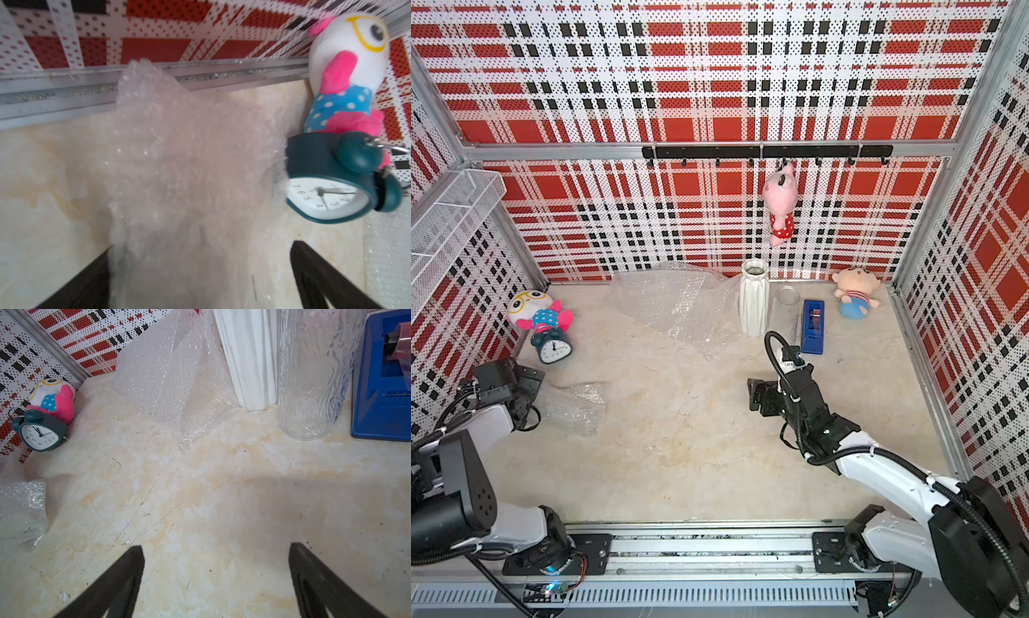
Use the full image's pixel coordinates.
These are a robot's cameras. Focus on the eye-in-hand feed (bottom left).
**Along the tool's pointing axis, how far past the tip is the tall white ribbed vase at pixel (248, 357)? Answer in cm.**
20.6 cm

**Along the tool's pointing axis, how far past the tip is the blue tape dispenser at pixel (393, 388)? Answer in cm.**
13.0 cm

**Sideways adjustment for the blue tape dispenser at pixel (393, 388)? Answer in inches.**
7.3 in right

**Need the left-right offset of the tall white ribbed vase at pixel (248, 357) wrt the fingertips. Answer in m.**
0.045 m right

